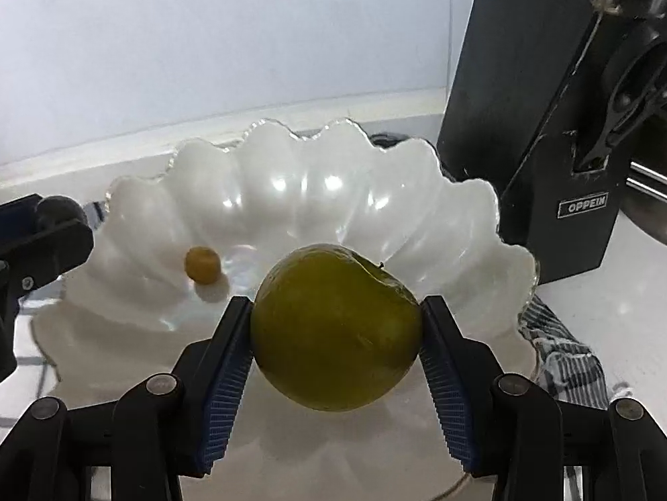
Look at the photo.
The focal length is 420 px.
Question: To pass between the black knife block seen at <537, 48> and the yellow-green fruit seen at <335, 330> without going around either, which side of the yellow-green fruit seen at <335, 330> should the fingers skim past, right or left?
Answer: Right

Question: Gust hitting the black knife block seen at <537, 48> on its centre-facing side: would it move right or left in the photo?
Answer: Right

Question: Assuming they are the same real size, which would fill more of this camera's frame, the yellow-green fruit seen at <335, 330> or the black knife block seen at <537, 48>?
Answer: The yellow-green fruit

